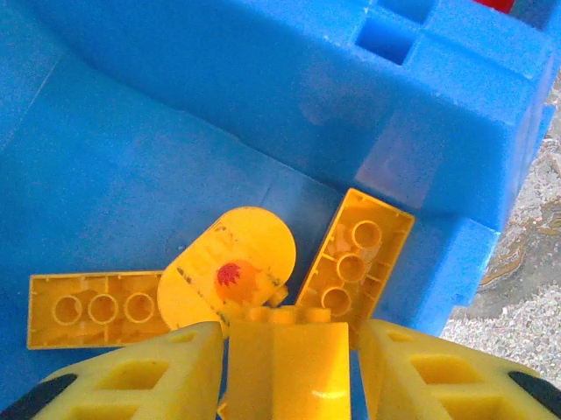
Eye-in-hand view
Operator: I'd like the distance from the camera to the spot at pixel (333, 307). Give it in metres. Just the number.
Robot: 0.147
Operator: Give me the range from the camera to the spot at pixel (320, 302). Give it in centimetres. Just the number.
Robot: 14.7
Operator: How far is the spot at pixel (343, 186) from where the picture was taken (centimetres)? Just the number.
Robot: 16.2
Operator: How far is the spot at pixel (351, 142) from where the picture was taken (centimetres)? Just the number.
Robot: 11.1
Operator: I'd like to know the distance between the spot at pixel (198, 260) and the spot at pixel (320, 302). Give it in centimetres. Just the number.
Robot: 5.4
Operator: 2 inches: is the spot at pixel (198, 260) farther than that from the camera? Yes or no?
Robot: yes
